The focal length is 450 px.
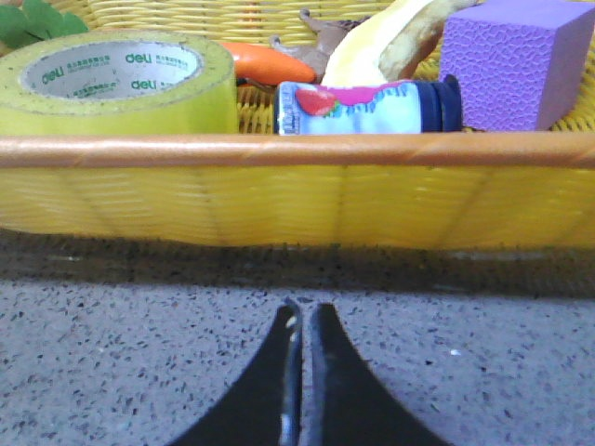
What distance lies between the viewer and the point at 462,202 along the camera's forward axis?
0.146 meters

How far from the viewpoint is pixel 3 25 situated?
27.2cm

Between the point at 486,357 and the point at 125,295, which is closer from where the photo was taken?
the point at 486,357

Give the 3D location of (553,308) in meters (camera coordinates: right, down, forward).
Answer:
(0.094, 0.035, 0.172)

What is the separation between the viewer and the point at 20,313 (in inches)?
6.77

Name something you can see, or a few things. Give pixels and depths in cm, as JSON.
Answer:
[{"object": "banana", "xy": [390, 36], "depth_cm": 27.4}, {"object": "small bottle", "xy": [367, 107], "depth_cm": 19.7}, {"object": "tape", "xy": [117, 82], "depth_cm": 26.0}, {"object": "orange carrot", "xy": [269, 63], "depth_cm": 29.3}, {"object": "purple block", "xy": [517, 60], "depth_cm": 23.7}]

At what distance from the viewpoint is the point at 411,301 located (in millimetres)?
175

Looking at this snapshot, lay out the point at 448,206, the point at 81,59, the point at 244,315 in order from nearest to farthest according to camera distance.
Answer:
the point at 448,206, the point at 244,315, the point at 81,59

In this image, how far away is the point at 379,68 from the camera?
26.2cm

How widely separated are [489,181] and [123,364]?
0.132 meters

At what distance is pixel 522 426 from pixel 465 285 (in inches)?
2.20

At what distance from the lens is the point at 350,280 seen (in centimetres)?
18.3

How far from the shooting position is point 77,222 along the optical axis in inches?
6.79

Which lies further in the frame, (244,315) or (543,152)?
(244,315)

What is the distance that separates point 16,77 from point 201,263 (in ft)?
0.387

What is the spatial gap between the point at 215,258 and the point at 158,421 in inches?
2.76

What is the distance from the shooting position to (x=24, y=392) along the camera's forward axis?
147 mm

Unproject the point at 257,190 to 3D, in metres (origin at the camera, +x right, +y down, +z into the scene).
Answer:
(-0.014, -0.007, 0.144)
